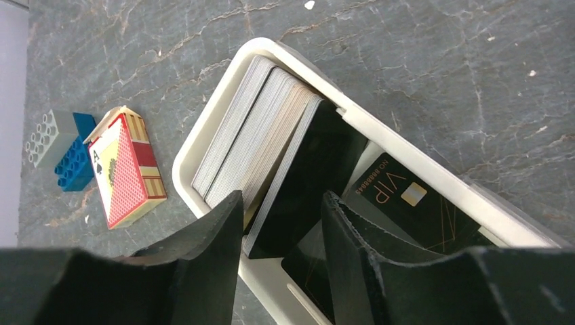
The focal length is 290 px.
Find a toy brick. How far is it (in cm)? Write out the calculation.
Position in the image: (53, 138)
Opposite edges: (33, 164), (70, 112)
Apparent size = √((70 − 33)² + (164 − 112)²) = 64 px
Real size ≈ 6.9 cm
Depth = focal length × real size / apparent size = 290 × 6.9 / 64 = 31.3 cm
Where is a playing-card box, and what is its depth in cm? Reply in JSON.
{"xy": [130, 184], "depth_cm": 25.9}
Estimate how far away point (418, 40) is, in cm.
16.6
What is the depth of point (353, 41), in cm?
18.5
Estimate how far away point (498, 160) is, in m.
0.145
